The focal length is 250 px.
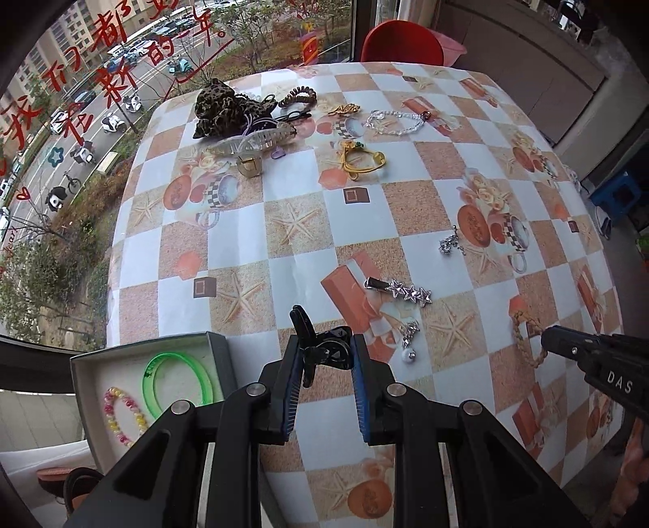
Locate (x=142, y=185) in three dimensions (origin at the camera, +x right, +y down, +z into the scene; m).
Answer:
(-0.259, -0.130, 0.263)

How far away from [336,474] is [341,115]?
1.369 ft

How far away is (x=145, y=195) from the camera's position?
0.842ft

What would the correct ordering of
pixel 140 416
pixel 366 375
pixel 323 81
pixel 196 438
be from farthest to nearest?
pixel 323 81
pixel 140 416
pixel 366 375
pixel 196 438

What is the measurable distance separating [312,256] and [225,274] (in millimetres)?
86

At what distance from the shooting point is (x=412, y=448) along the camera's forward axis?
0.053 m

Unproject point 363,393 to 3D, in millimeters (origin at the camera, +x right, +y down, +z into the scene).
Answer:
(13, 41, 81)

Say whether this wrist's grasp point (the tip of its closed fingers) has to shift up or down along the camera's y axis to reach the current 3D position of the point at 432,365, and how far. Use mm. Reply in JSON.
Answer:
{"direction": "down", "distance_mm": 44}

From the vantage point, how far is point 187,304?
217 millimetres

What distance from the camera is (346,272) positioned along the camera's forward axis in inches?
8.96

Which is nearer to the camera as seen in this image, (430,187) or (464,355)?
(464,355)

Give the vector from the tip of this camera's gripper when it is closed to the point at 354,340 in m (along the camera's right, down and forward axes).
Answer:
(0.013, -0.005, -0.015)

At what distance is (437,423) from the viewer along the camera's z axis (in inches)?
2.54

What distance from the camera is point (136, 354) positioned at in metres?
0.192

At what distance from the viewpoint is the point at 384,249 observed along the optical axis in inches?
9.21

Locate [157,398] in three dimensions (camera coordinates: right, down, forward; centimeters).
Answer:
(-16.8, 11.9, 18.4)

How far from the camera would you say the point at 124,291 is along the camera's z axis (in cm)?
21.9

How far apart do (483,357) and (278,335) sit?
0.647 ft

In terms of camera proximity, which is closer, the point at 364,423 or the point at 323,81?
the point at 364,423

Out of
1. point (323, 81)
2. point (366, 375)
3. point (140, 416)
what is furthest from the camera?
point (323, 81)

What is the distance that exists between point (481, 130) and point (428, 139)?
0.393 feet

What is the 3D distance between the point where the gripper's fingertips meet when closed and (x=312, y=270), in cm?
10.7

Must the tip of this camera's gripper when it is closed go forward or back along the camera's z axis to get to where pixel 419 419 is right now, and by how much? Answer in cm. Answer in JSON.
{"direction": "back", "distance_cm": 6.7}

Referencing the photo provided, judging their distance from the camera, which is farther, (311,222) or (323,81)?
(323,81)

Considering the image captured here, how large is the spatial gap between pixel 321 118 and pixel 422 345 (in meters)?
0.304

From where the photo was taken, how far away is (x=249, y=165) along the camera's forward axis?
25.2 centimetres

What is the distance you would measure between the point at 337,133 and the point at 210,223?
0.191m
